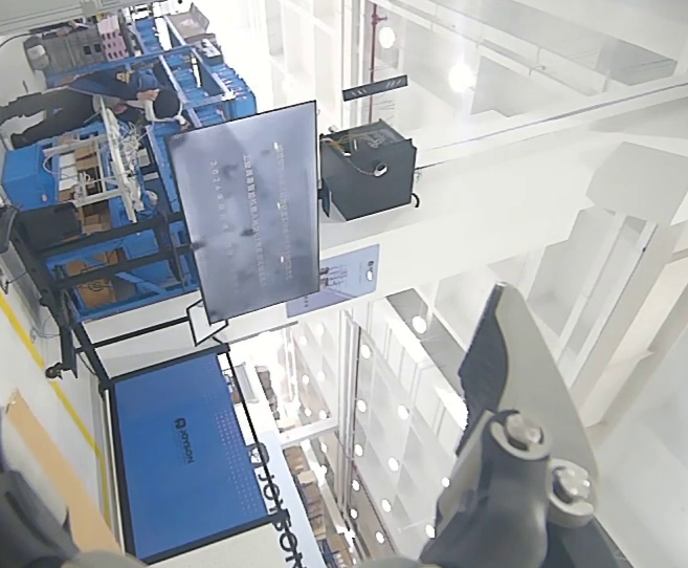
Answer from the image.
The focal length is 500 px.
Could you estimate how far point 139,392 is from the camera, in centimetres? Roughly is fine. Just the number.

371

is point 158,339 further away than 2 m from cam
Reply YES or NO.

YES

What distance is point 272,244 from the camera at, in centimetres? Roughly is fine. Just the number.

294

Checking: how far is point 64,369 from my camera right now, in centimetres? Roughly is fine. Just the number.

277

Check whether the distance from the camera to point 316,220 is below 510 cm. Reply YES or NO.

YES

